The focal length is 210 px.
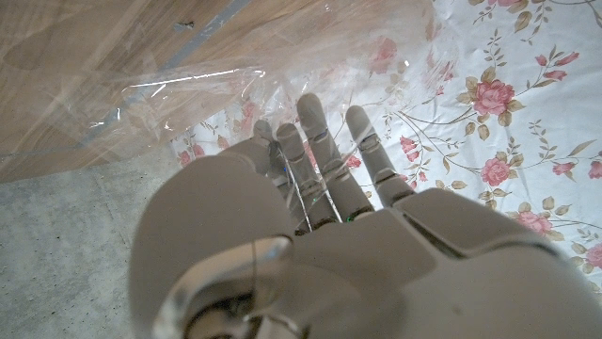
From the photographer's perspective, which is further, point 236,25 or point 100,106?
point 100,106

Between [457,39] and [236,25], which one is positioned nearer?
[236,25]

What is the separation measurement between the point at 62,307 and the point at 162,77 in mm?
632

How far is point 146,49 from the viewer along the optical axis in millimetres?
246

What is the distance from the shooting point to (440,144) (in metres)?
0.43

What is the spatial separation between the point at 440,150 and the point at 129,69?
1.794 ft

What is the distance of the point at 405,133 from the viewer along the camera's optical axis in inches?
18.00

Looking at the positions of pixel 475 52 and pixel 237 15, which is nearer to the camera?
pixel 237 15

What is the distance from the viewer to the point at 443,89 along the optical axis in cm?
40.8

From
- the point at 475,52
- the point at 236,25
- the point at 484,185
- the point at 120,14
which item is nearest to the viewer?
the point at 120,14

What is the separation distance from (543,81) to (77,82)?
2.236ft

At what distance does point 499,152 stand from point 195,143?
79.7cm

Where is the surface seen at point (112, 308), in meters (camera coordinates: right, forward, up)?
(-0.533, 0.610, -0.357)

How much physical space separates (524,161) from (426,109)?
18.6 centimetres

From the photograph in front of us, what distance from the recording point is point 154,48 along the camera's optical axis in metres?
0.25

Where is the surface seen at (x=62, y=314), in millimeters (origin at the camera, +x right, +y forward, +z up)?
(-588, 530, -325)

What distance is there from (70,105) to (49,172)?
42.6 cm

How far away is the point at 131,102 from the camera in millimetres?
343

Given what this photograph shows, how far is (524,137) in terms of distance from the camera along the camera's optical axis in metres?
0.38

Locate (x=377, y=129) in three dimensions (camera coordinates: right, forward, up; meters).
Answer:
(0.186, 0.479, 0.094)

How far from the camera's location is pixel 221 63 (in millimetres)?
331

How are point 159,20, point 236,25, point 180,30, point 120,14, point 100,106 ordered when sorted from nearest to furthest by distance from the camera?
point 120,14 → point 159,20 → point 180,30 → point 236,25 → point 100,106

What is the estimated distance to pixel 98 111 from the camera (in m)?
0.34
